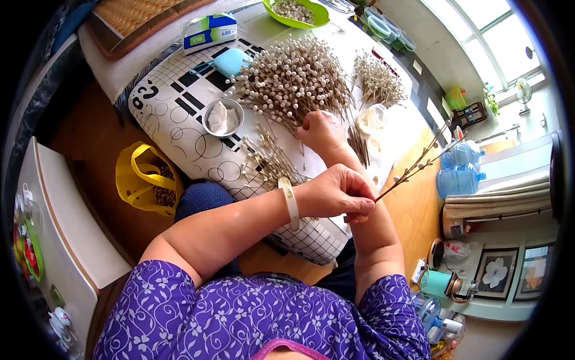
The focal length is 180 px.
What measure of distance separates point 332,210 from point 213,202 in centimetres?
18.4

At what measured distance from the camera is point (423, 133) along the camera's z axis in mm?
1156

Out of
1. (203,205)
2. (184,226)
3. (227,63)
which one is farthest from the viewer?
(227,63)

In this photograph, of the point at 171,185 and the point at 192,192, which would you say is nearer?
the point at 192,192

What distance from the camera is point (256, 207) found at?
231 mm

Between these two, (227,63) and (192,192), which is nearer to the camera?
(192,192)

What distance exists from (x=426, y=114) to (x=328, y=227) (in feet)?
5.888

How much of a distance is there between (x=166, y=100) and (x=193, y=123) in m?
0.100

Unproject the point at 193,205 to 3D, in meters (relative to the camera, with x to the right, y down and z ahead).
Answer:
(-0.144, 0.045, 0.267)

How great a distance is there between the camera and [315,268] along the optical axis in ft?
2.540

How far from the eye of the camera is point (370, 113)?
0.404 m

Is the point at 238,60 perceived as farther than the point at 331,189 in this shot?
Yes

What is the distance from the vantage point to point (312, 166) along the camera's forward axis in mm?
400

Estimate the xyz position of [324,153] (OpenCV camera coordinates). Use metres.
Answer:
(0.070, -0.042, 0.311)

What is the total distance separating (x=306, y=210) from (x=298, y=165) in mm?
179

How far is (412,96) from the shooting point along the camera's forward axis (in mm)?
1301

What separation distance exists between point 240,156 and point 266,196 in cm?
14.9

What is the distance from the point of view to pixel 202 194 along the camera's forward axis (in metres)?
0.279

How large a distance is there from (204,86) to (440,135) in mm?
2073

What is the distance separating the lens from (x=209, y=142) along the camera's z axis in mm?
348

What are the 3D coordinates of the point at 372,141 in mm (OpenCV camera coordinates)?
(245, -98, 462)

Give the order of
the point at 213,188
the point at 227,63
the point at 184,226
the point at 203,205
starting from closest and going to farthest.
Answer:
the point at 184,226 → the point at 203,205 → the point at 213,188 → the point at 227,63

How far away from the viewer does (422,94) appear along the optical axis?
136.7 centimetres
